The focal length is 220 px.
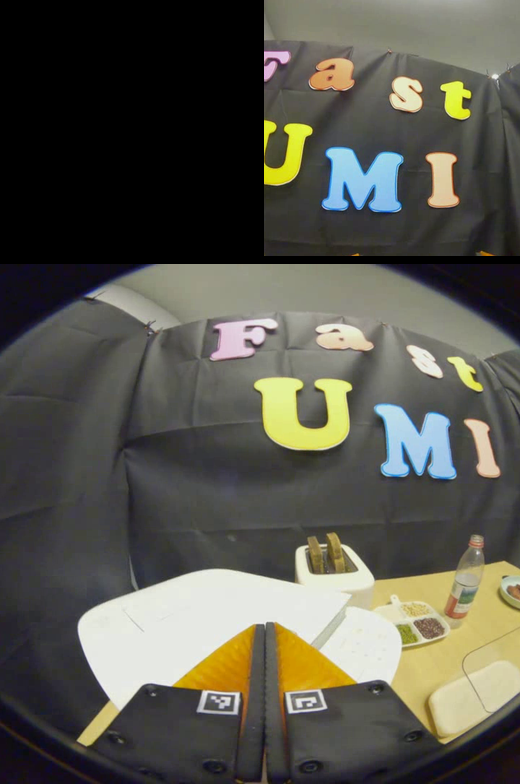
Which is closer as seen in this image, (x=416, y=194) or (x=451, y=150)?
(x=416, y=194)

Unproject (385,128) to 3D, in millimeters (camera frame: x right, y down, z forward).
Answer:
(-31, 3, 1013)

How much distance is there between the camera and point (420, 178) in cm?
94.1

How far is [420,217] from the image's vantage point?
2.811 ft

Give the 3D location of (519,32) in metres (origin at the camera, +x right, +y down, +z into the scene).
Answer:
(1.205, -1.171, 1.739)

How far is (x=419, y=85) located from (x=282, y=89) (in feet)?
2.325

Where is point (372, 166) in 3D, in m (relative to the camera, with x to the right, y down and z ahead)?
(-0.085, 0.185, 0.919)

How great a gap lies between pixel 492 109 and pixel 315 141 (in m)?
0.997

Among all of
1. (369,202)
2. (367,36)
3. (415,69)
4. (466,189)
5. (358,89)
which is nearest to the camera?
(369,202)

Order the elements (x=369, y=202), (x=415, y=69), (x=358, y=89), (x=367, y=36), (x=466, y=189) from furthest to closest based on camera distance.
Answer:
(x=367, y=36) → (x=415, y=69) → (x=358, y=89) → (x=466, y=189) → (x=369, y=202)

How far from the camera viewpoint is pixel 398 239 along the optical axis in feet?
2.612

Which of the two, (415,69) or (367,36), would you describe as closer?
(415,69)

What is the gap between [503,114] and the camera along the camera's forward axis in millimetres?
1203

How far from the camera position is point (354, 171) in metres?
0.891

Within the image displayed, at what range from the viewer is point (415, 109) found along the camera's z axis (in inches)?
43.38

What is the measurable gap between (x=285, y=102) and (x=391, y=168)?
1.993ft

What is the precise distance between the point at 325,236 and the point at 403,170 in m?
0.467

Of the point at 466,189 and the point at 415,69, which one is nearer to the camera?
the point at 466,189

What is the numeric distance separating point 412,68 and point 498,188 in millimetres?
874

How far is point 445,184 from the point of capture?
949 millimetres

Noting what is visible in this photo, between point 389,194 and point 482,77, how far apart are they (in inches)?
41.58

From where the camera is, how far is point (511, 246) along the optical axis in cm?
72.1

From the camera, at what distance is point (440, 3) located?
171.3 centimetres
